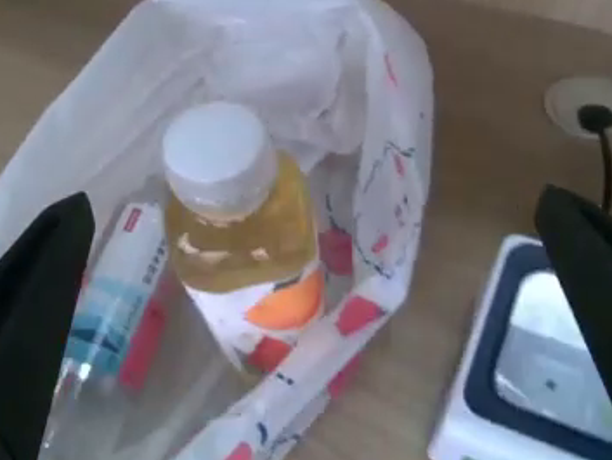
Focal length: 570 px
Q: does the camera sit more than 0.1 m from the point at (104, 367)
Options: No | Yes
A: Yes
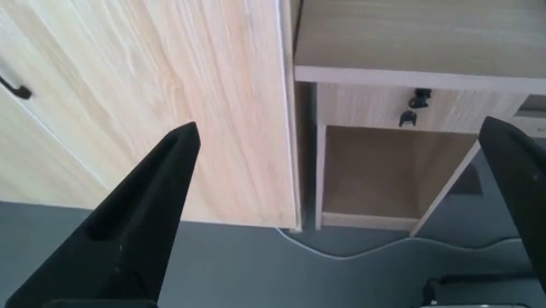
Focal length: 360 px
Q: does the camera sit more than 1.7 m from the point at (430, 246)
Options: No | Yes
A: No
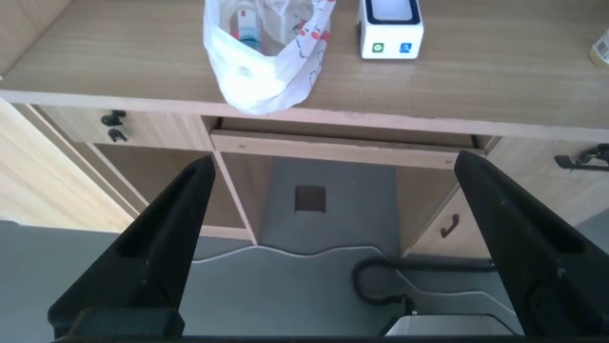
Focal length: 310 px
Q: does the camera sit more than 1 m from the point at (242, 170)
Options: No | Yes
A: No
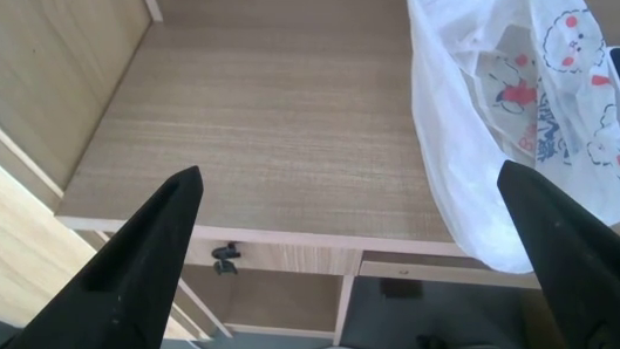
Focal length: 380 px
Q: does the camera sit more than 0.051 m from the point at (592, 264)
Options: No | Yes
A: Yes
